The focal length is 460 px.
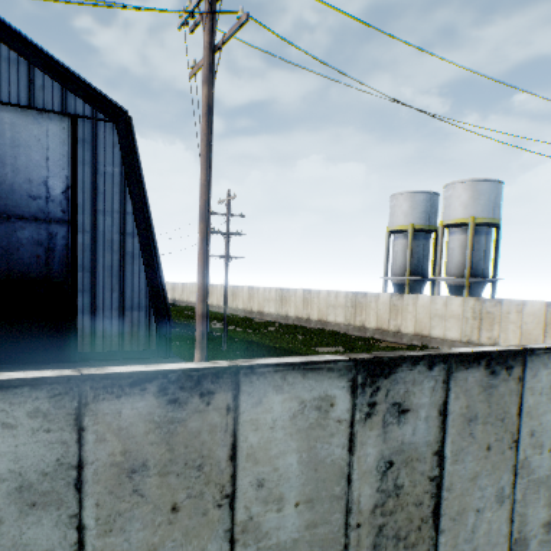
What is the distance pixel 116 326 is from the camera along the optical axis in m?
20.1

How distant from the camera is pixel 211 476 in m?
3.51

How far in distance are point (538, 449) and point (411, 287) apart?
3940 centimetres

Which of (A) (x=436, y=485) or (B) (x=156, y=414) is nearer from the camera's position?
(B) (x=156, y=414)

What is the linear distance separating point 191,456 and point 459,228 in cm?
3953

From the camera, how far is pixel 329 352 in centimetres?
2774

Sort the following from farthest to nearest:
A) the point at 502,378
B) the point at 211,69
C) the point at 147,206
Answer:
1. the point at 147,206
2. the point at 211,69
3. the point at 502,378

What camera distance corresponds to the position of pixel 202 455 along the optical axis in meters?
3.47

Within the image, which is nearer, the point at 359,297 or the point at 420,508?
the point at 420,508

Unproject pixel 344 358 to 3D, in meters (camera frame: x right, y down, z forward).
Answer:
(0.59, 0.76, 4.24)

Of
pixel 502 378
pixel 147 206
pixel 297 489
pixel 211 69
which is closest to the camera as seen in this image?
pixel 297 489

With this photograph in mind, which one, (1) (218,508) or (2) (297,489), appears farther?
(2) (297,489)

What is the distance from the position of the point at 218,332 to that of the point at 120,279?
720 inches

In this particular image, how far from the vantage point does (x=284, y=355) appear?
2608 centimetres

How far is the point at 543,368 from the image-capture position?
19.2 ft

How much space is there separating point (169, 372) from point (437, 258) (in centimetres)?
4014

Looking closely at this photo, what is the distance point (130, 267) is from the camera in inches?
809

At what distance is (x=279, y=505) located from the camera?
152 inches

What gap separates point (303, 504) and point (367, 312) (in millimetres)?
35455

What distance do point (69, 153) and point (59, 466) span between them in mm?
18962

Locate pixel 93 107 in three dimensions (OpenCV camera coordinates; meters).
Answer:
(-7.92, -7.17, 19.61)

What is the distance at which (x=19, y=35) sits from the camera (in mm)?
17863

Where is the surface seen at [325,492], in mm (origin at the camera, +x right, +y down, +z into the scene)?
(433, 1978, 4132)
